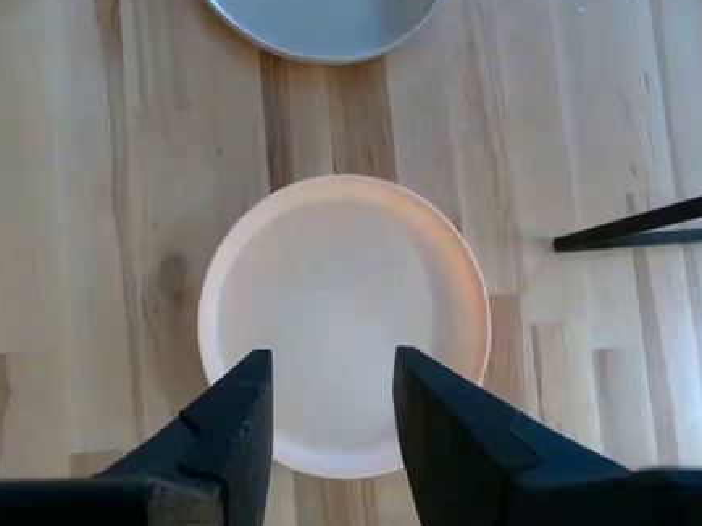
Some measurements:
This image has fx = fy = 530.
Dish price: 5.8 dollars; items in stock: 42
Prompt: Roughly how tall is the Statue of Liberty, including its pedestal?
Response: About 93 metres

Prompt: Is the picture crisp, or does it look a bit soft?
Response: It looks a bit soft, without much fine detail.

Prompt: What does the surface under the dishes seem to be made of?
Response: It seems to be made of light-coloured wood.

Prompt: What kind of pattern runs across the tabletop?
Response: Wood grain in strips

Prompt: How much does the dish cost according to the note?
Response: The dish costs 5.8 dollars.

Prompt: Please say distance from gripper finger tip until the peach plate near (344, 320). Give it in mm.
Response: About 235 mm.

